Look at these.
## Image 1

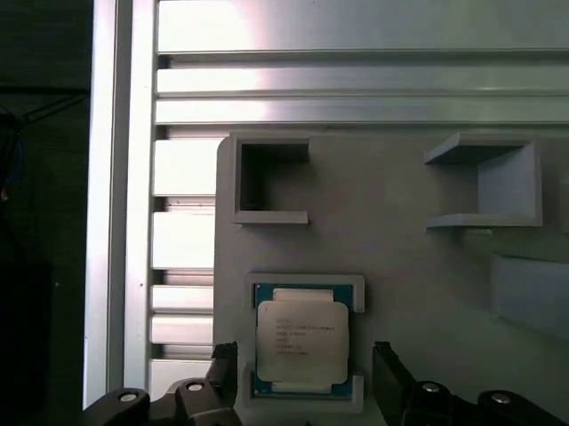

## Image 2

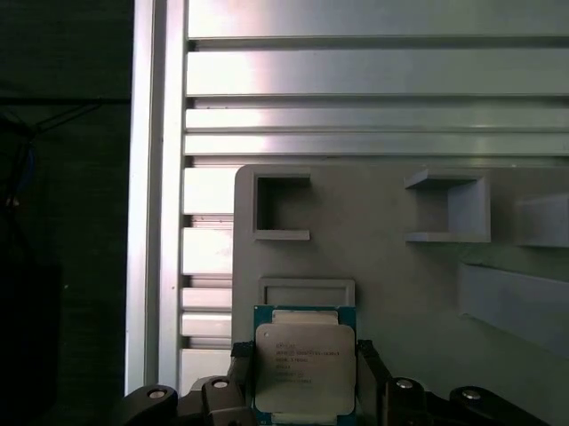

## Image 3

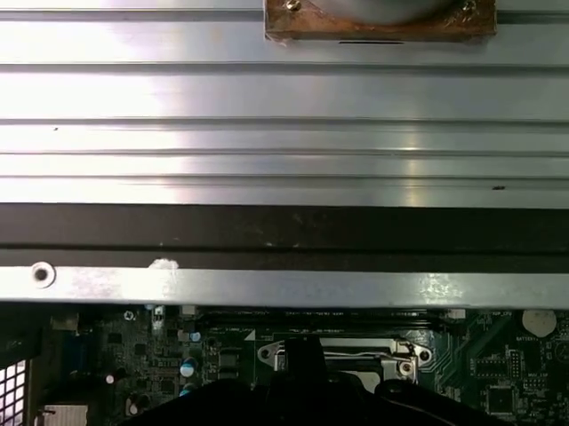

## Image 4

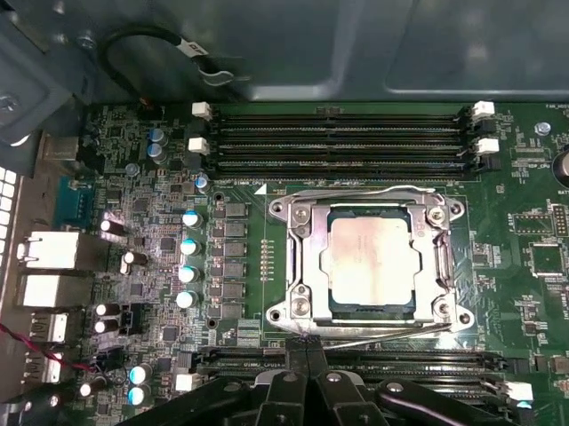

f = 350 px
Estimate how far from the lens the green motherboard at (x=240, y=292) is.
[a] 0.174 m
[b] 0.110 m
[a] 0.174 m

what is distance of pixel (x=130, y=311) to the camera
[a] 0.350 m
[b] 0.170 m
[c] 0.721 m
[b] 0.170 m

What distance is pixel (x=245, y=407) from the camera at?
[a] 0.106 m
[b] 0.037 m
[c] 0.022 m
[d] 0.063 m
[a] 0.106 m

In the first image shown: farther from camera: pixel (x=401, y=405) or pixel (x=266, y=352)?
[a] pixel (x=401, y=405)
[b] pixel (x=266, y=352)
[b] pixel (x=266, y=352)

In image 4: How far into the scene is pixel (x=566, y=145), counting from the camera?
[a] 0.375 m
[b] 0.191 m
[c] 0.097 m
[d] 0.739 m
[b] 0.191 m

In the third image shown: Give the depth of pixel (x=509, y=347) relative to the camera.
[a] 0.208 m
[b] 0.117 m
[a] 0.208 m

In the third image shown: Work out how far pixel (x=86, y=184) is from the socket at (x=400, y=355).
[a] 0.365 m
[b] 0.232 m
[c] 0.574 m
[b] 0.232 m

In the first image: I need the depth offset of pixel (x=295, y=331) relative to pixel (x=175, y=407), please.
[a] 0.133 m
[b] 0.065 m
[b] 0.065 m

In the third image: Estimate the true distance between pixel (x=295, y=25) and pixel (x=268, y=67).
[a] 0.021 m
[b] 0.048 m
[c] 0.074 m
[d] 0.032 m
[d] 0.032 m

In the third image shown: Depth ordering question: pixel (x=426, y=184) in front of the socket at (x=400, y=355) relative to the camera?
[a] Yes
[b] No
[b] No

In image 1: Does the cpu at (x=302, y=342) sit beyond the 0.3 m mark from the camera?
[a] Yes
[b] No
[b] No

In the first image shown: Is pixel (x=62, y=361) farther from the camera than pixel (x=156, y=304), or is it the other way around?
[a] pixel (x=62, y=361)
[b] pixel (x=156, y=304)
[a] pixel (x=62, y=361)

